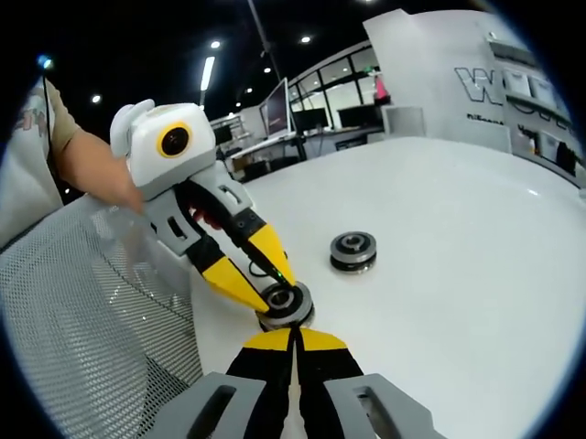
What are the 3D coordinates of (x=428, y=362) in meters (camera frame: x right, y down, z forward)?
(0.079, 0.078, 0.075)

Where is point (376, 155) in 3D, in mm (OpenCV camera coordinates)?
(256, -240, 537)

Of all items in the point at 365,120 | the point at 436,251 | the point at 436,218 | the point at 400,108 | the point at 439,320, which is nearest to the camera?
the point at 439,320

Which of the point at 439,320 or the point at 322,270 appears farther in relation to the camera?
the point at 322,270

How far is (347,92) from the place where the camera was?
292.0 cm

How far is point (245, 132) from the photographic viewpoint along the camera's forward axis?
4.131 metres

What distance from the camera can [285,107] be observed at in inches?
25.50

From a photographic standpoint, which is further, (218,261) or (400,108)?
(400,108)

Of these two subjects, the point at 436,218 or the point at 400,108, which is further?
the point at 400,108

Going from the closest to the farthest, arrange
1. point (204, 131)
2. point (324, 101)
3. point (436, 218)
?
point (204, 131), point (436, 218), point (324, 101)

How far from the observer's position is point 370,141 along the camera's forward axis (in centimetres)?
196.6

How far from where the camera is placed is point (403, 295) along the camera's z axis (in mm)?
124

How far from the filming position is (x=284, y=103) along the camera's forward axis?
2.145 feet

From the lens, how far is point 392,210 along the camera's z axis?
0.233 m

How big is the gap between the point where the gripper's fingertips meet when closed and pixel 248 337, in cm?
4.3

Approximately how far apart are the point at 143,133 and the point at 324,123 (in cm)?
284.8

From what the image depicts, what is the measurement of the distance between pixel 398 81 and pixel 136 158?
2611mm

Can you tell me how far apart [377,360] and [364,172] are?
391 millimetres

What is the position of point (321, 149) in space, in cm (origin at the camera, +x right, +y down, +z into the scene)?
(29.6, -92.8, 201.8)

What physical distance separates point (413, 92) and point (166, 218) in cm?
254.0

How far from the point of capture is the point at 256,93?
377.4 centimetres

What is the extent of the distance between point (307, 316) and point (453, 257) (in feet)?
0.473

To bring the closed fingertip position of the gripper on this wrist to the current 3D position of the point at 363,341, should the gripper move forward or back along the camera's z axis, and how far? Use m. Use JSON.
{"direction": "back", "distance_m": 0.021}

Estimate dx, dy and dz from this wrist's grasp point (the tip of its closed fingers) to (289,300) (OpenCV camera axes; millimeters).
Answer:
(-8, -15, 1)

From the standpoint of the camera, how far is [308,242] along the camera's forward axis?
0.219 m

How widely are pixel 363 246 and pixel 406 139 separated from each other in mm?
932

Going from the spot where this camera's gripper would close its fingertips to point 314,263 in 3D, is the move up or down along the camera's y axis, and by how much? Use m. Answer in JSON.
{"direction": "up", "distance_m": 0.031}
